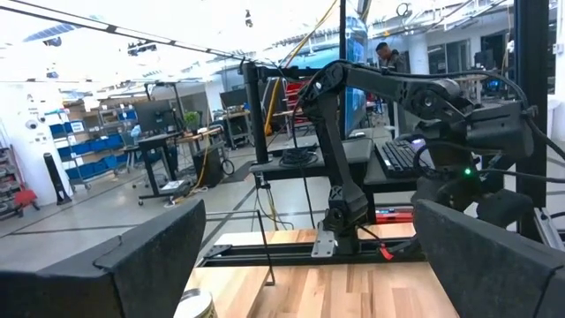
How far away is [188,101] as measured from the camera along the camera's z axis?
508.6 centimetres

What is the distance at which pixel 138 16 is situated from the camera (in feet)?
12.25

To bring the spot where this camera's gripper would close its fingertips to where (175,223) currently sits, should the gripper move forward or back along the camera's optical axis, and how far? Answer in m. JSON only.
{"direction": "back", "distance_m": 0.026}

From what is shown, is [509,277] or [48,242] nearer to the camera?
[509,277]

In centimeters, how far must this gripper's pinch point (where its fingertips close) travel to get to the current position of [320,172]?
93.4

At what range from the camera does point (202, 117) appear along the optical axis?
5.13m

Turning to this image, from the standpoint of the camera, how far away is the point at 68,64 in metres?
4.71

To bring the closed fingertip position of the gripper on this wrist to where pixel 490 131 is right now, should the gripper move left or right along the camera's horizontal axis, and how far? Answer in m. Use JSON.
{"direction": "right", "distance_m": 0.270}

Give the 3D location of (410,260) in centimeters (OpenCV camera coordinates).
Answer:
(27.3, 21.3, 61.6)

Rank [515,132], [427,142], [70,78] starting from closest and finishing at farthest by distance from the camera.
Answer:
[515,132] < [427,142] < [70,78]

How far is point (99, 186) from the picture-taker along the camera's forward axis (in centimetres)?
533.9

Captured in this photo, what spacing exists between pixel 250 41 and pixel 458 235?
5.06m

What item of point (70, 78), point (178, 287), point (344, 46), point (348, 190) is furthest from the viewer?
point (70, 78)

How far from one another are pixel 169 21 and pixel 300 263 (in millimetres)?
4484

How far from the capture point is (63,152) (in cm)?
482.9

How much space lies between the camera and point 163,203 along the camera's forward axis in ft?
13.14

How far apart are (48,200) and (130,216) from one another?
219.0cm

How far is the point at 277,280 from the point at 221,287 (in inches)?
5.12

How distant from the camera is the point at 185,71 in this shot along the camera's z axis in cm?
507.0

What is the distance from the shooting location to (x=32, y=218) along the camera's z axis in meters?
4.37

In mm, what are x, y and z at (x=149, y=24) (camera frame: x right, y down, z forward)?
(-1867, -1893, 3908)

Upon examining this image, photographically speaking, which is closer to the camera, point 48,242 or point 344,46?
point 344,46

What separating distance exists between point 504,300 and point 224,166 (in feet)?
17.21

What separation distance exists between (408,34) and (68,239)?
18.039 ft

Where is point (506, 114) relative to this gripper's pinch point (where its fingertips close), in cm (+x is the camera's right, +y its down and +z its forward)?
(28.4, -8.2, 26.6)

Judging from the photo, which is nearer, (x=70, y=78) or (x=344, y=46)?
(x=344, y=46)

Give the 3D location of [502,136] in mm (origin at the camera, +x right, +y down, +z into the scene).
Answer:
(291, -34, 378)
